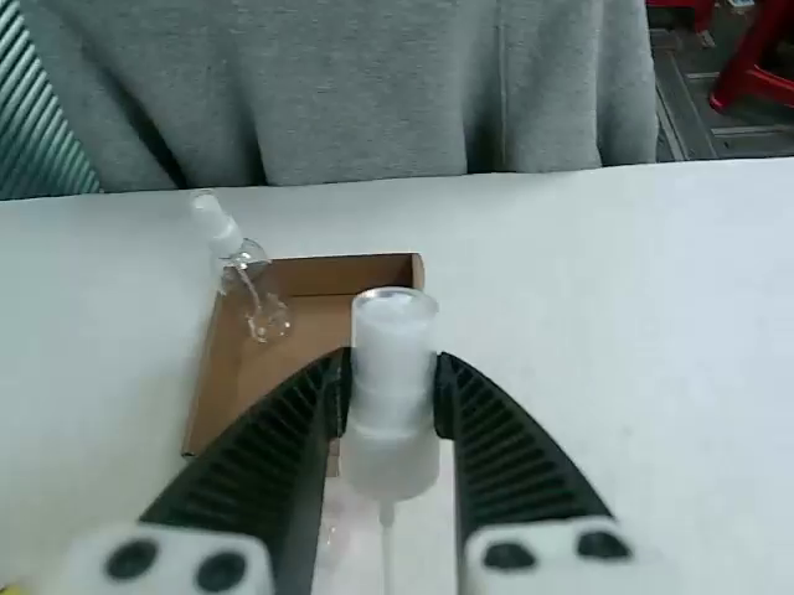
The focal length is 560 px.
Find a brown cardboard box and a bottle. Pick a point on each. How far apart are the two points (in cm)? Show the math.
Brown cardboard box: at (241, 371), depth ≈ 43.8 cm
Bottle: at (243, 263), depth ≈ 38.7 cm
Gap across the image ≈ 8.3 cm
Depth gap = 43.8 − 38.7 = 5.1 cm
Distance = √(gap across the image² + depth gap²) = √(8.3² + 5.1²) = 9.7 cm
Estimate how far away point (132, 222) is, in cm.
54.8
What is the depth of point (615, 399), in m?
0.40
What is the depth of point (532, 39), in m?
0.43
